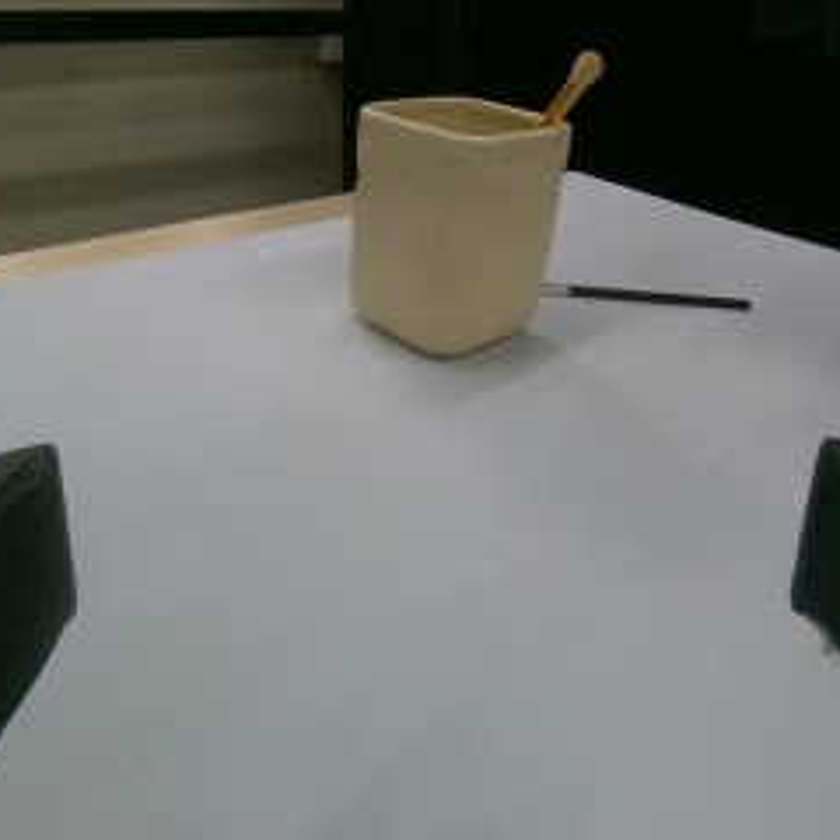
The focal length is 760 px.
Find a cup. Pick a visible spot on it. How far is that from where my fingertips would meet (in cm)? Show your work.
Where the fingertips would meet: at (427, 464), depth ≈ 11.2 cm
Cup: at (463, 166), depth ≈ 32.5 cm
Ahead = object depth − fingertip depth = 32.5 − 11.2 = 21.3 cm
Right of the fingertips ≈ 3.6 cm
Down from the fingertips ≈ -11.5 cm
Distance = √(ahead² + right² + down²) = √(21.3² + 3.6² + (-11.5)²) = 24.5 cm
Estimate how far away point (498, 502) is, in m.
0.288
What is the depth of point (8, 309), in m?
0.398
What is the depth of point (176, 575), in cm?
24.4
